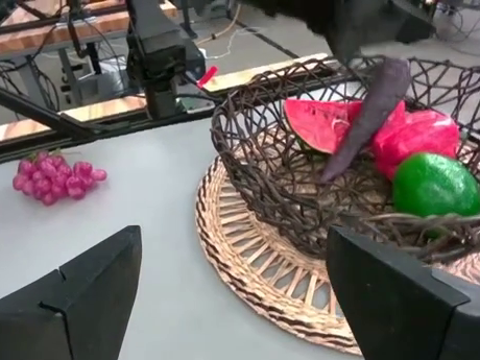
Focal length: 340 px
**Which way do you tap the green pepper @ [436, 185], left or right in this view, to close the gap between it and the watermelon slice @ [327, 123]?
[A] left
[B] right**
A

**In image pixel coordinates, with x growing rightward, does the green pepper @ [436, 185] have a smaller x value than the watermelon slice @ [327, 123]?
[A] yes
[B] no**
B

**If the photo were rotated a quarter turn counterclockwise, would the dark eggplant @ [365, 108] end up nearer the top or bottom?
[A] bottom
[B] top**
B

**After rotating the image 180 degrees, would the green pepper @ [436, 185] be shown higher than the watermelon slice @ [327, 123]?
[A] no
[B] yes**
B

